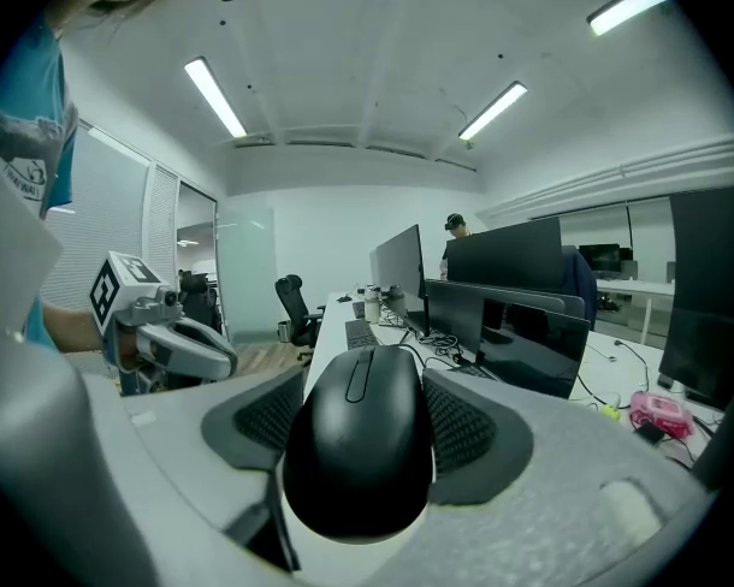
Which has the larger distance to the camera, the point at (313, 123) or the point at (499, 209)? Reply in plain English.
I'd go with the point at (499, 209).
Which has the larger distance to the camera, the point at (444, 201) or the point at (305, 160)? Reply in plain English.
I'd go with the point at (444, 201).
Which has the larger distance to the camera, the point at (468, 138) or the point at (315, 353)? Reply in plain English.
I'd go with the point at (468, 138).
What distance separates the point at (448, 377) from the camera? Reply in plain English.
7 centimetres from the camera.
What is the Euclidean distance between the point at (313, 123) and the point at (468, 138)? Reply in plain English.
Around 242 centimetres, point to point.
